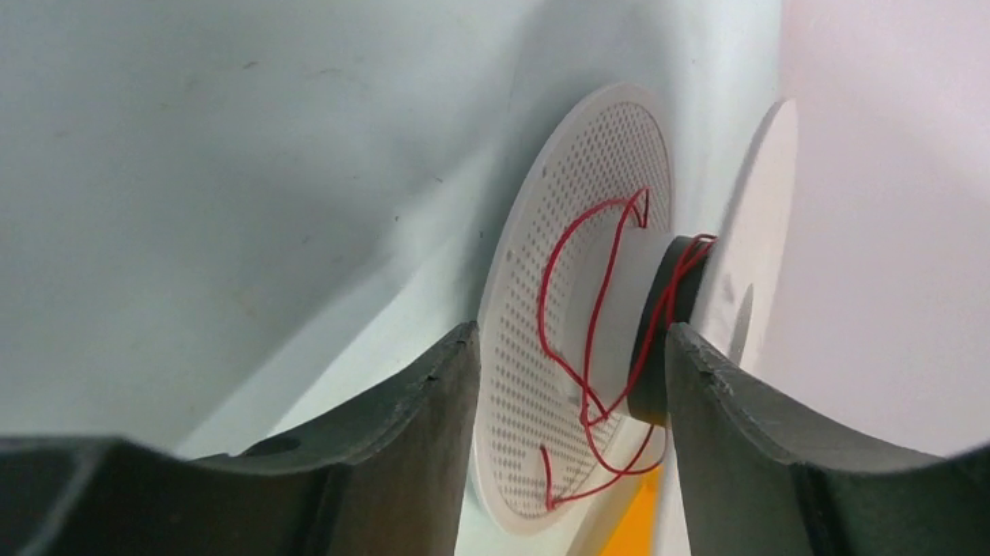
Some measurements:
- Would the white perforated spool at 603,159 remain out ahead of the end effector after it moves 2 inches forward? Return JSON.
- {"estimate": true}
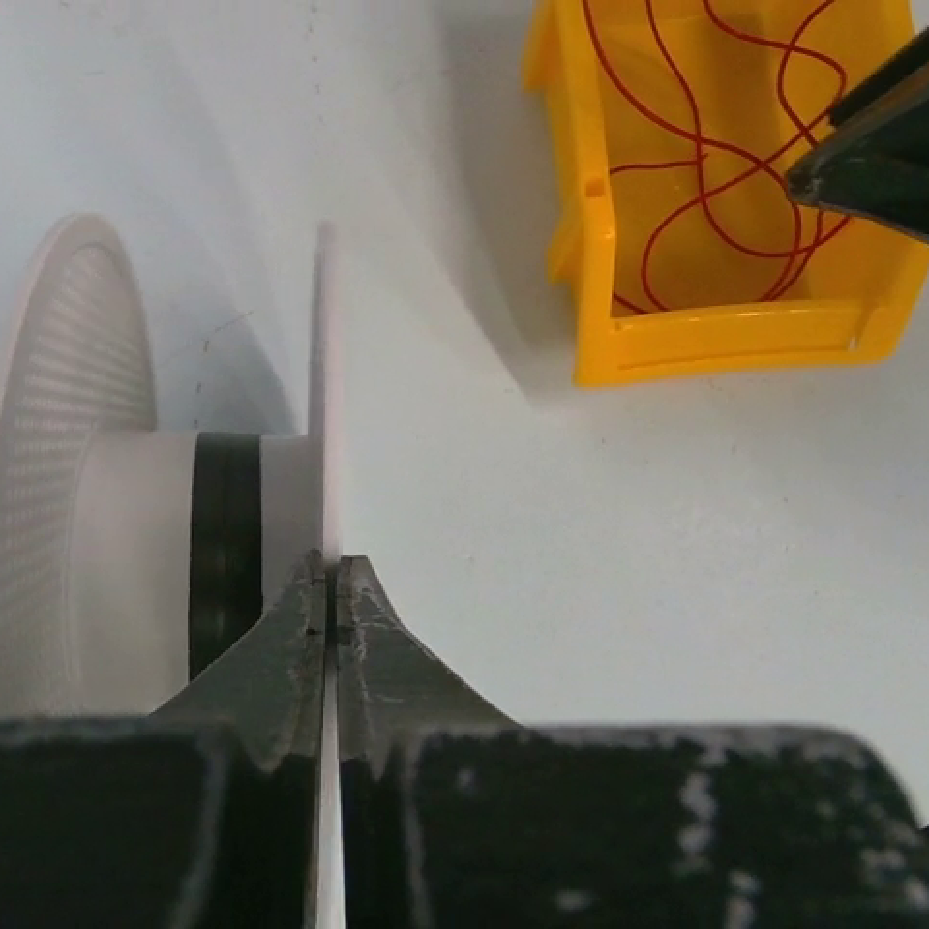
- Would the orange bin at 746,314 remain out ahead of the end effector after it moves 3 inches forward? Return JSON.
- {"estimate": true}
